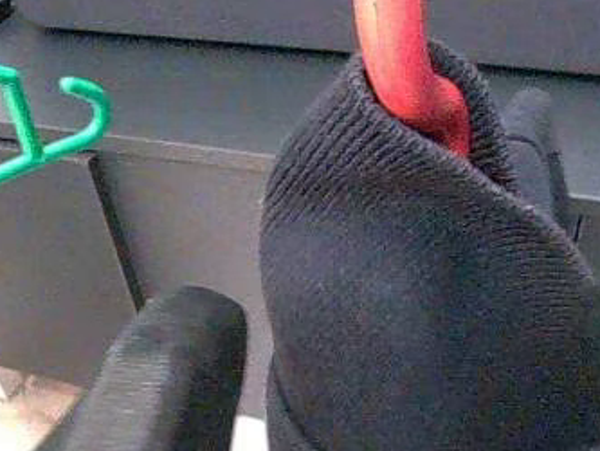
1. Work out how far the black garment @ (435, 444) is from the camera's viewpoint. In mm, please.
107 millimeters from the camera.
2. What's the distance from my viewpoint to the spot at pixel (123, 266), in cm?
Estimated at 69.0 centimeters.
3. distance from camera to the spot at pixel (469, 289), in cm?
I'd estimate 9.9 centimeters.
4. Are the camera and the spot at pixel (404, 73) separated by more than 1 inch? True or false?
True
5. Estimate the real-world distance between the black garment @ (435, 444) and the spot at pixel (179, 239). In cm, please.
They're about 55.3 centimeters apart.
